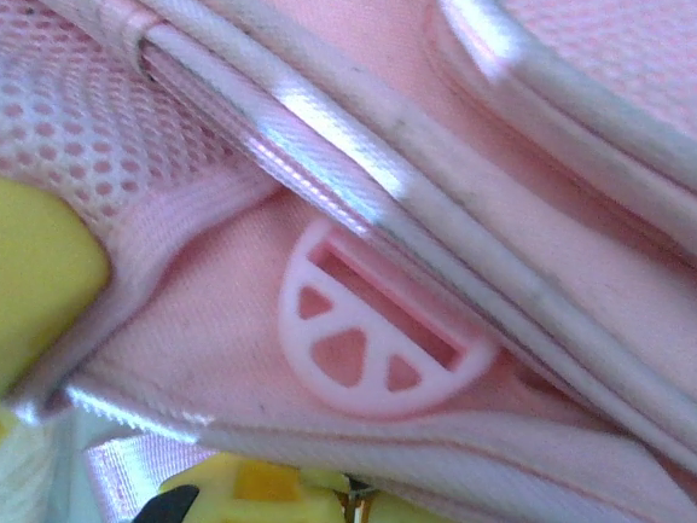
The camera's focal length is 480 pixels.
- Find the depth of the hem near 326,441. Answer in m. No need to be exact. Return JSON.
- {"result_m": 0.07}
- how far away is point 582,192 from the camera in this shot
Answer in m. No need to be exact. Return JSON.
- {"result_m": 0.08}
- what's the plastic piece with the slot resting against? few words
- fabric with piped seams and mesh
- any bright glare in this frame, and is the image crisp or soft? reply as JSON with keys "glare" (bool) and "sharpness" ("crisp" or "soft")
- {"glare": true, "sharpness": "soft"}
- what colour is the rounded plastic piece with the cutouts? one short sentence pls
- The rounded plastic piece is light pink.
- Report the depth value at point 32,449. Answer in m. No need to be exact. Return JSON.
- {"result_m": 0.16}
